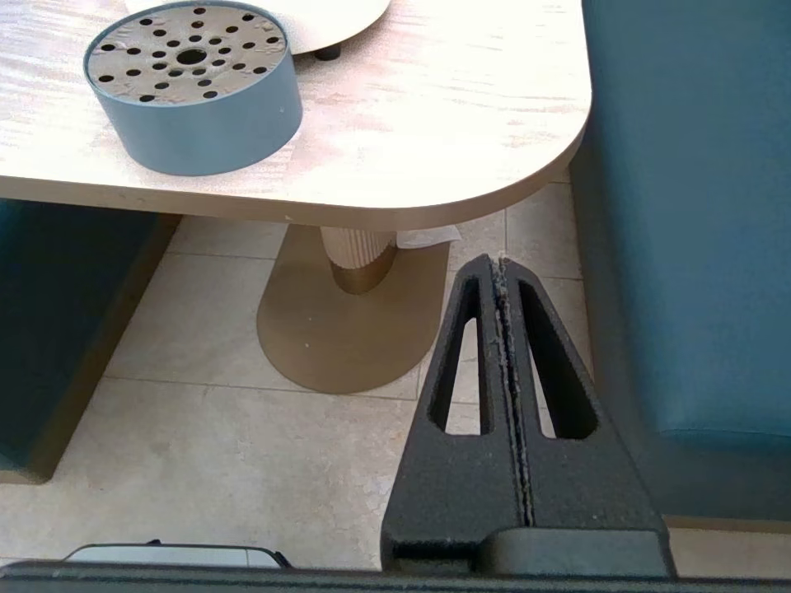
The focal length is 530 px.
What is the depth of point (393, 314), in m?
1.116
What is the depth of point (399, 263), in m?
1.193
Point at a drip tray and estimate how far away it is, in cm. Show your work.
Location: (191, 86)
Opposite edges: (103, 108), (293, 67)
Span in the image = sqrt((293 - 103)**2 + (108 - 67)**2) = 194 px
True span ~ 10.9 cm
Depth = focal length * true span / span in the image = 530 * 10.9 / 194 = 29.8 cm
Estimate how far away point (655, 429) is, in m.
0.583
